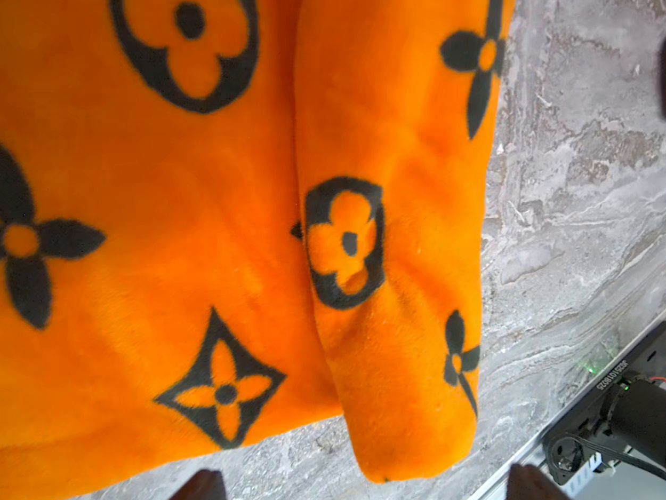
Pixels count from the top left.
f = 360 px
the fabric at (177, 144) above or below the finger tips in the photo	above
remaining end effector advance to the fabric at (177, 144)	83 millimeters
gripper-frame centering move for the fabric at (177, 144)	75 millimeters to the left and 65 millimeters up
